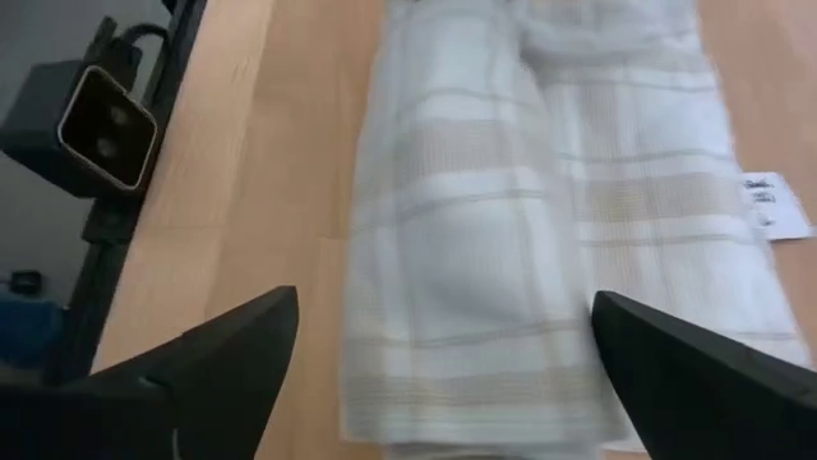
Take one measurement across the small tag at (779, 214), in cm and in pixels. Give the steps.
True size ~ 3.4 cm
Edge pixels: (758, 171), (792, 239)
Size in pixels = sqrt((792 - 758)**2 + (239 - 171)**2) = 76 px
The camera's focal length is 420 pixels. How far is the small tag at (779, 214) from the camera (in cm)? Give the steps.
Distance from the camera = focal length * true size / size in pixels = 420 * 3.4 / 76 = 18.8 cm
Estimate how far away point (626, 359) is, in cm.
9.3
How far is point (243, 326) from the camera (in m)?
0.08
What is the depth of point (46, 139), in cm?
16.2
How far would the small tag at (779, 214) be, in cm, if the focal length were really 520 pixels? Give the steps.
Distance from the camera = focal length * true size / size in pixels = 520 * 3.4 / 76 = 23.3 cm
